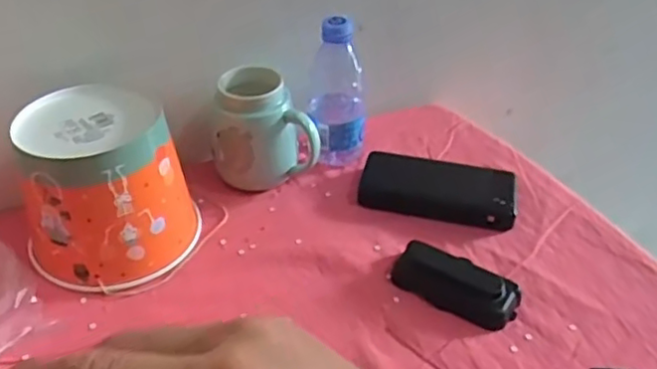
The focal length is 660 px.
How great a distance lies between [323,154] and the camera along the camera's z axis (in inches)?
29.15

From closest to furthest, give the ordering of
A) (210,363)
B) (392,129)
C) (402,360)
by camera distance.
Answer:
1. (210,363)
2. (402,360)
3. (392,129)

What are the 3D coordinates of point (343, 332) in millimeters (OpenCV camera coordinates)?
(12, 124, 559)

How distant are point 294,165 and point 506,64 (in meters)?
0.521

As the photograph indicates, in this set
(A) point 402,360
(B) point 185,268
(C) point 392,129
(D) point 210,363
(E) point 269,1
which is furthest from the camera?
(C) point 392,129

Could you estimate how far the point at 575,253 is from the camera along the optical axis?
2.124 feet

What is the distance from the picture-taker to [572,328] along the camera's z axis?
57.0 centimetres

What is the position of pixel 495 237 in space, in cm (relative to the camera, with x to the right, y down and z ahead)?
(16.2, 5.1, 65.4)

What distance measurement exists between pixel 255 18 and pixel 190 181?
18.9 cm

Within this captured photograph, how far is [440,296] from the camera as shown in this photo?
0.586m

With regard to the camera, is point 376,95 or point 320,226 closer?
point 320,226

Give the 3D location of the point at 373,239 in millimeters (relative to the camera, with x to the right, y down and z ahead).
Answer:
(43, 53, 643)

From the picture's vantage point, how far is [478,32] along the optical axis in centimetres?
103.3

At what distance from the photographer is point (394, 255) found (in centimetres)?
62.3

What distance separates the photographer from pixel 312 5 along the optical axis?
69.7 cm

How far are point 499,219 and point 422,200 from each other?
0.077 meters

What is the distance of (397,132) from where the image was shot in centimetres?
78.6

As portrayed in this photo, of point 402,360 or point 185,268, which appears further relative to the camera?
point 185,268

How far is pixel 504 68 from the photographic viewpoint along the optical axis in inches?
42.62

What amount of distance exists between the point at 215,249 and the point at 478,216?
260 mm

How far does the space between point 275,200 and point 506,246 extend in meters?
0.232

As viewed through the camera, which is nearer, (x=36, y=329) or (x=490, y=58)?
(x=36, y=329)

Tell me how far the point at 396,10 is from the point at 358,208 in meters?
0.306
